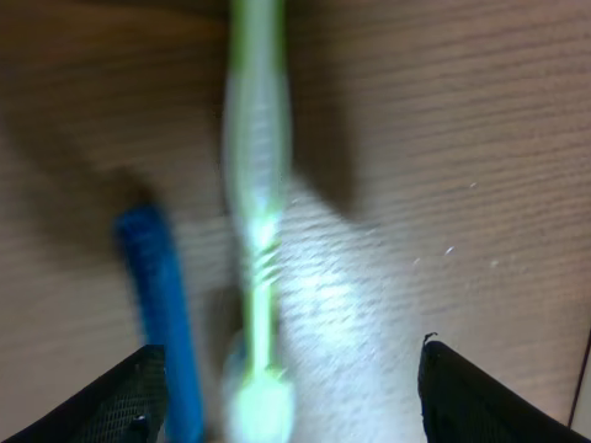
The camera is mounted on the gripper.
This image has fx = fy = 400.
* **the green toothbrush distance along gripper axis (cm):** 1.7
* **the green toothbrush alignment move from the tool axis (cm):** 0.7 to the left, then 2.9 down
